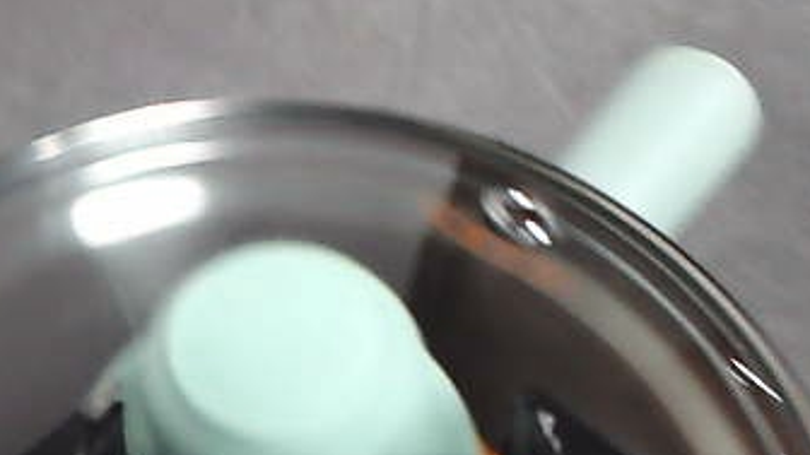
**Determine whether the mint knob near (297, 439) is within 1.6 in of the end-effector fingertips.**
yes

